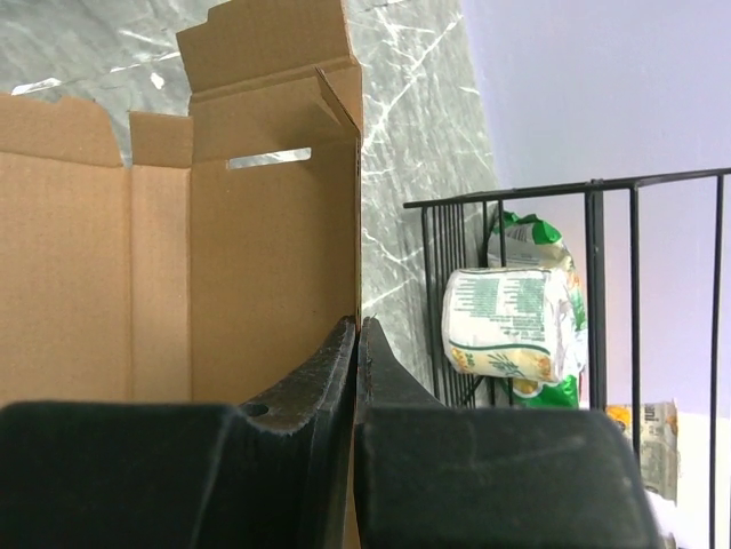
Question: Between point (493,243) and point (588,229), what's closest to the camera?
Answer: point (588,229)

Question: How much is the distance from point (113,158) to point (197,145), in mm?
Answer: 31 mm

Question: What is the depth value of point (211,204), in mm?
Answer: 184 mm

